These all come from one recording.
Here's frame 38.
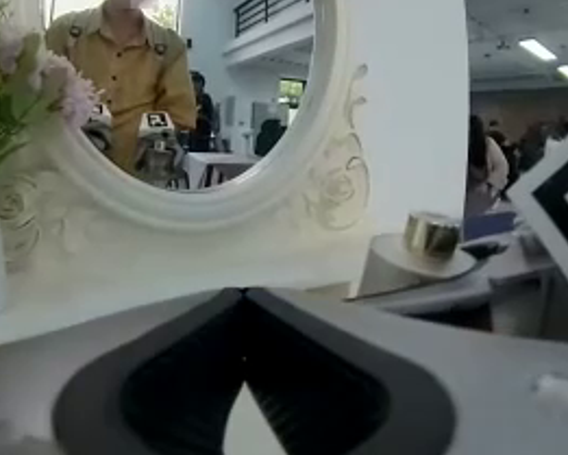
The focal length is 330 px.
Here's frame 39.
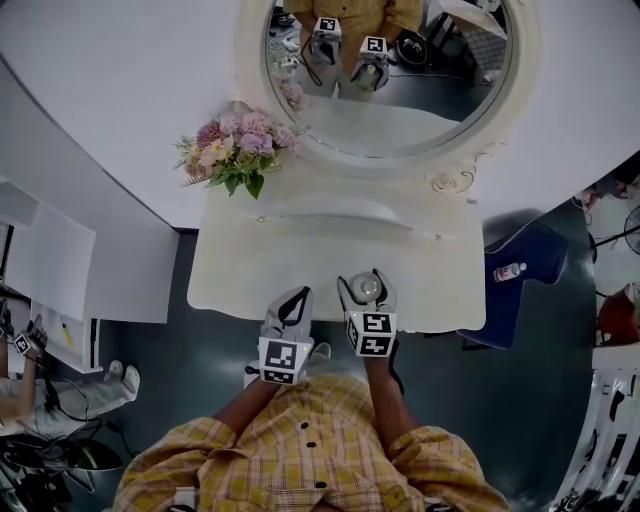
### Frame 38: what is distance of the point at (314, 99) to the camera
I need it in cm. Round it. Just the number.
52

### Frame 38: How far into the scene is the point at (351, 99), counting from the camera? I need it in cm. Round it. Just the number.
55

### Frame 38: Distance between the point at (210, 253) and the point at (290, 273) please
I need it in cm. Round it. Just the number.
12

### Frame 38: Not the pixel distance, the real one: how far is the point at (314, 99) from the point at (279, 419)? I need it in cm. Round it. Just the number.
49

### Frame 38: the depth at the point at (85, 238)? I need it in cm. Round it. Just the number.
38

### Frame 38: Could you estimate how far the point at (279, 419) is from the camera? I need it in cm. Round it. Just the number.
11

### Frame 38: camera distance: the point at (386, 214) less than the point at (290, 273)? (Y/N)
N.

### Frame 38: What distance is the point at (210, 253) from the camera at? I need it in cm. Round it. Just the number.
49

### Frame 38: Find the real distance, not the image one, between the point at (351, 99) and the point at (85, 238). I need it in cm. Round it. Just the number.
47

